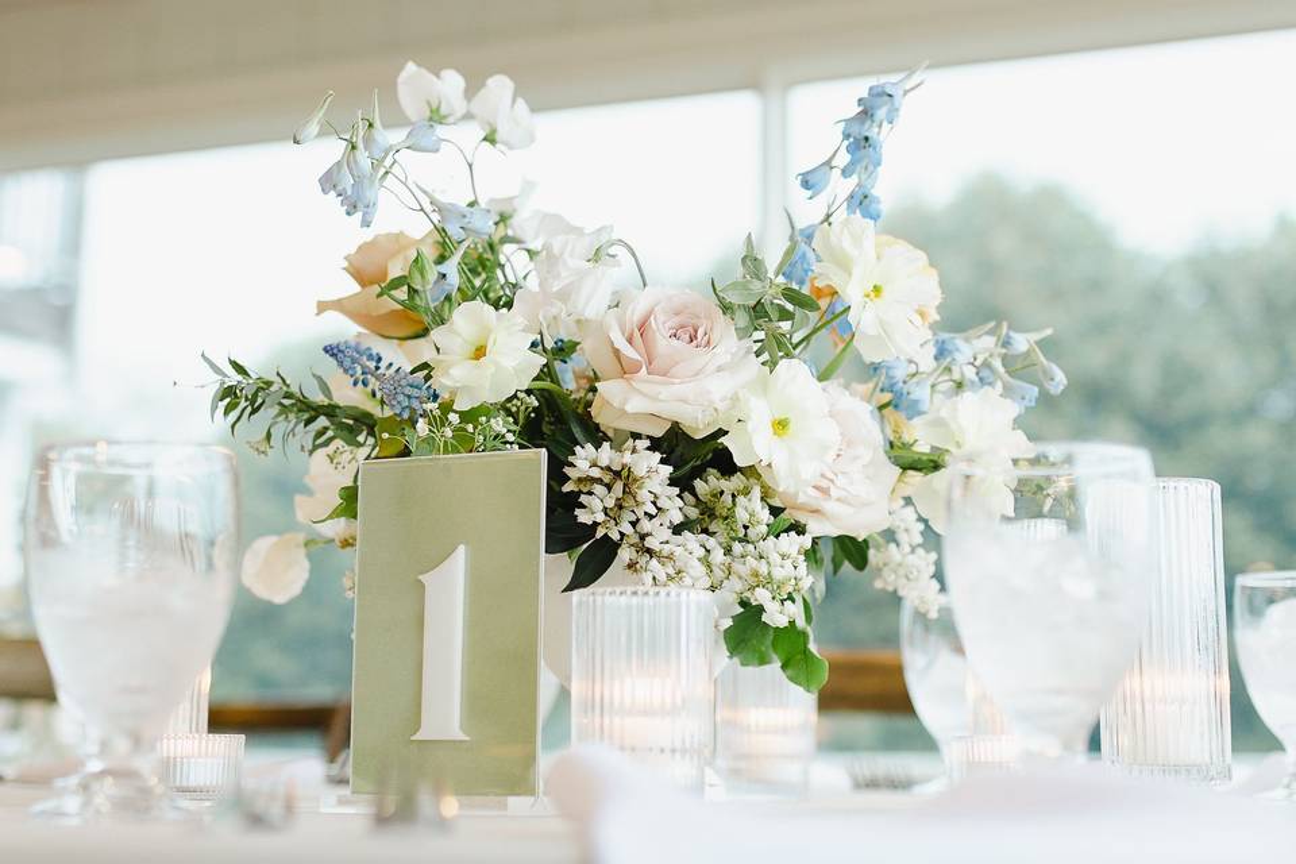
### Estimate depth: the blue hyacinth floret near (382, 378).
110.8 centimeters

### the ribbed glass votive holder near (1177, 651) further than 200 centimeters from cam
no

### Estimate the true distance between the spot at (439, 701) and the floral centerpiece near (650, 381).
18.9 centimeters

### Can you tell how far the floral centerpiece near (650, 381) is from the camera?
107.1 centimeters

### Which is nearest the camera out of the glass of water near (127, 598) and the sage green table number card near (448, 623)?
the glass of water

